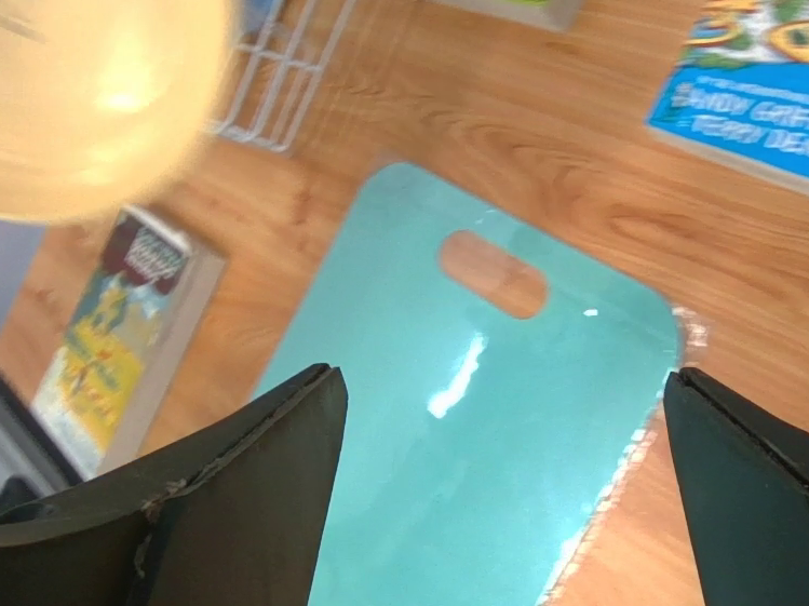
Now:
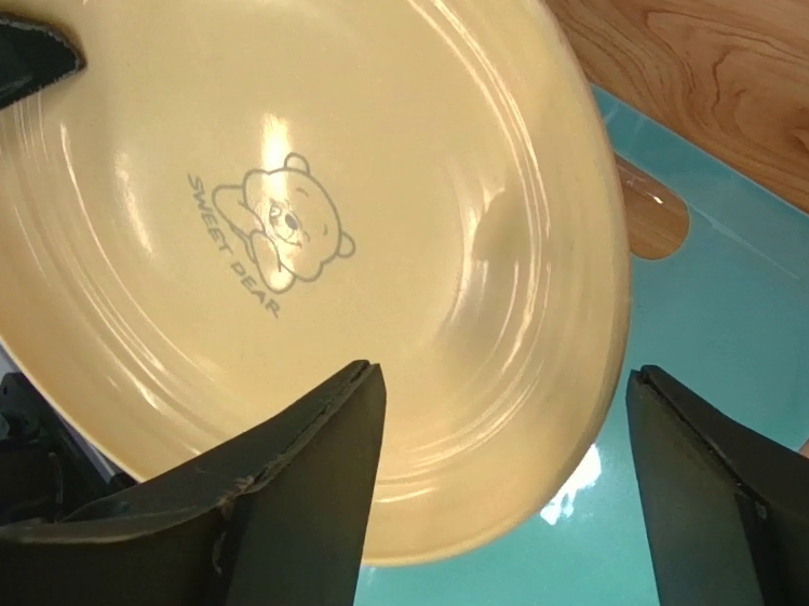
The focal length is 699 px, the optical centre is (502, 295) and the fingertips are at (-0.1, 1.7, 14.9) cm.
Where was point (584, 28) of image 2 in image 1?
[471, 161]
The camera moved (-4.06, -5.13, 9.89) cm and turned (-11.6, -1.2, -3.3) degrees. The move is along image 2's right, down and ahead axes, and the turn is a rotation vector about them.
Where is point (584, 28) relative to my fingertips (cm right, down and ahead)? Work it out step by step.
Match in image 1: (471, 161)
Lens distortion: small
With the camera's turn undone = (471, 161) rotated by (11.6, 1.2, 3.3) degrees = (497, 5)
Parallax in x = 497 − 584 = -87 px
Pixels from centre = 497 − 502 = -5 px
Depth = (focal length × move right − pixels from centre × move ahead) ÷ parallax = (699 × (-4.06) − (-5) × 9.89) ÷ (-87) = (-2837.94 − (-49.45)) ÷ (-87) = -2788.49 ÷ (-87) = 32.1 cm
Right of the camera = (x − centre x) × depth ÷ focal length = (584 − 502) × 32.1 ÷ 699 = 3.8 cm
Down from the camera = (y − centre y) × depth ÷ focal length = (28 − 295) × 32.1 ÷ 699 = -12.3 cm
From the fingertips = (right, down, depth) − fingertips = (3.8, -12.3, 32.1) − (-0.1, 1.7, 14.9) = (3.9, -14.0, 17.2) cm
Between the fingers? no
